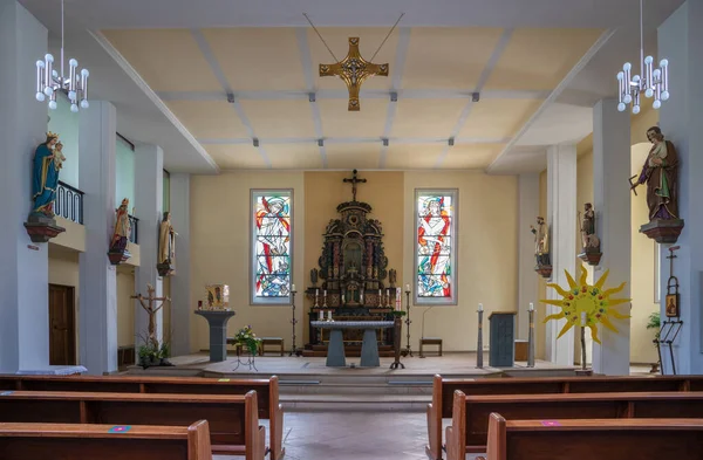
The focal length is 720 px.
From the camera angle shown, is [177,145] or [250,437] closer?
[250,437]

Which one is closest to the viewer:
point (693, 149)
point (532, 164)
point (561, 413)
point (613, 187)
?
point (561, 413)

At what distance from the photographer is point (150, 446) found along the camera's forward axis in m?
2.71

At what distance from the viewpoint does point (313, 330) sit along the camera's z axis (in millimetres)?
15711

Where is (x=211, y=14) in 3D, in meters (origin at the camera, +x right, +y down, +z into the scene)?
(-1.50, -2.30, 7.66)

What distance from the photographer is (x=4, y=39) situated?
7.20m

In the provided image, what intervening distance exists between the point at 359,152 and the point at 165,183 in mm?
4610

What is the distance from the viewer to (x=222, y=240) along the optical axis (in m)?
16.8

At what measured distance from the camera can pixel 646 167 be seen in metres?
7.53

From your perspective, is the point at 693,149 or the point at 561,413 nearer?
the point at 561,413

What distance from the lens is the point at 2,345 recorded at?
273 inches

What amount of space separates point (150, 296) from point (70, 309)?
2042 millimetres

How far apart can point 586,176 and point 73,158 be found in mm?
9770

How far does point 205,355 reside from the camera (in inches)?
611

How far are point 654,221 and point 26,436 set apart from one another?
6477 millimetres

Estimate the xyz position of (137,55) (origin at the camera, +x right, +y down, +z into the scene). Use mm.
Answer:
(-2800, -2286, 9391)

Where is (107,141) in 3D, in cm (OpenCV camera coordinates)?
(-365, -133, 1071)

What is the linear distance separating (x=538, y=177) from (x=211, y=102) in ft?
27.4

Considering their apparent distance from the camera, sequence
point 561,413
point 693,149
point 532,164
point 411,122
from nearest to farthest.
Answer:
1. point 561,413
2. point 693,149
3. point 411,122
4. point 532,164

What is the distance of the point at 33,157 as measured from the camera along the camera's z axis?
24.3 feet

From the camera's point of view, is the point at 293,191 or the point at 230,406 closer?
the point at 230,406

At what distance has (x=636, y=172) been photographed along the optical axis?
1310 cm

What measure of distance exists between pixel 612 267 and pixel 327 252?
765 centimetres
